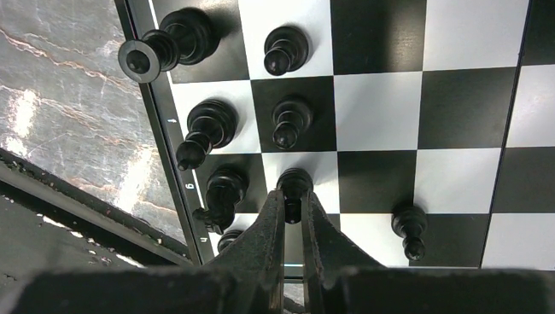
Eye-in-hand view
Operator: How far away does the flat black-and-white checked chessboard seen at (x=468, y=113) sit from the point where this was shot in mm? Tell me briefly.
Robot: Estimated at 132 millimeters.
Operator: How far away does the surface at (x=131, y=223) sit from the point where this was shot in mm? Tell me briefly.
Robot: Estimated at 218 millimeters.
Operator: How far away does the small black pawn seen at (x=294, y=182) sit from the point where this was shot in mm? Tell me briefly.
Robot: Estimated at 155 millimeters.
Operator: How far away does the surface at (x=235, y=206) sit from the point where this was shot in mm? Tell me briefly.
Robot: Estimated at 161 millimeters.
